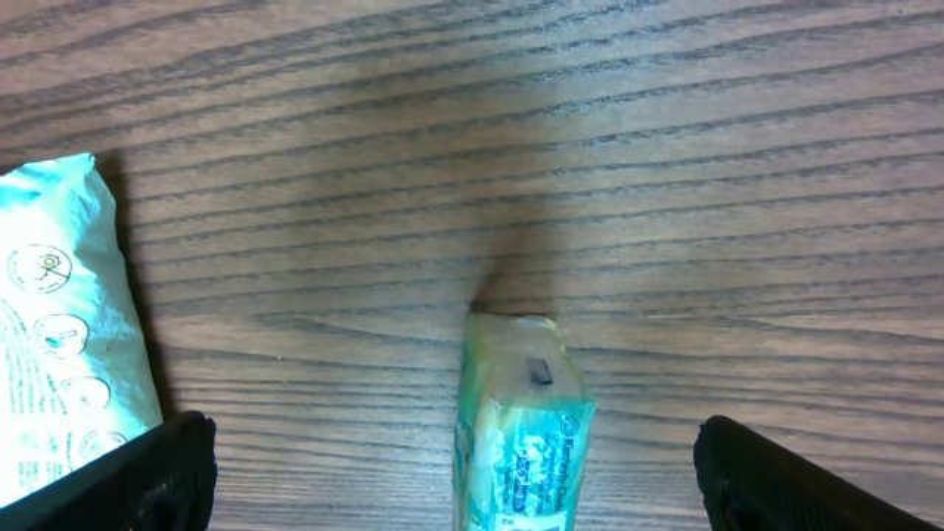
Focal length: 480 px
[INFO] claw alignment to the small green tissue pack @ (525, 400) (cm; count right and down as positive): +1.2, -0.8
